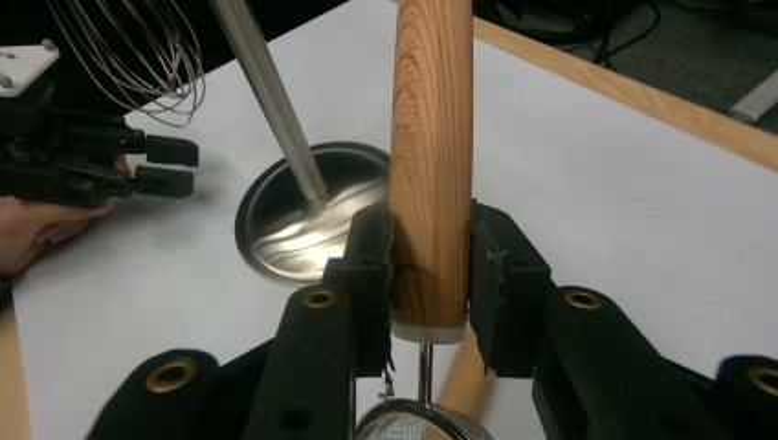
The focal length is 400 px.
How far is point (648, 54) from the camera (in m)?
1.359
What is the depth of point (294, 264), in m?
0.295
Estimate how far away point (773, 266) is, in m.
0.244
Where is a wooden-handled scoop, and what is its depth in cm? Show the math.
Location: (430, 178)
Endpoints: (392, 170), (471, 173)
Size in the image = √((471 - 392)² + (173 - 170)²) = 79 px
Real size ≈ 2.0 cm
Distance from the camera = focal length × real size / size in the image = 400 × 2.0 / 79 = 10.1 cm
